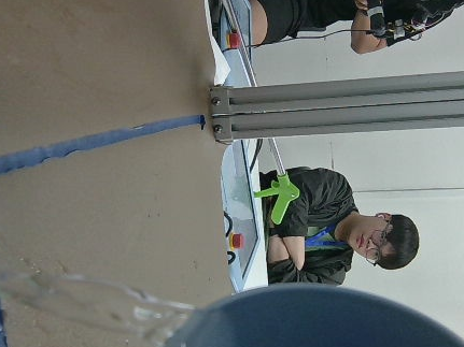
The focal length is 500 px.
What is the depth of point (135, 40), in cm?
41.7
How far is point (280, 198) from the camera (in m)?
1.23
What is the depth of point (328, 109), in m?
0.57
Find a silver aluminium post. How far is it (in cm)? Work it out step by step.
Pixel: (406, 101)
Edge pixels: (409, 76), (412, 128)
Span in the image = √((412 − 409)² + (128 − 76)²) = 52 px
Physical span ≈ 5.8 cm
Depth = focal length × physical span ÷ span in the image = 500 × 5.8 ÷ 52 = 55.8 cm
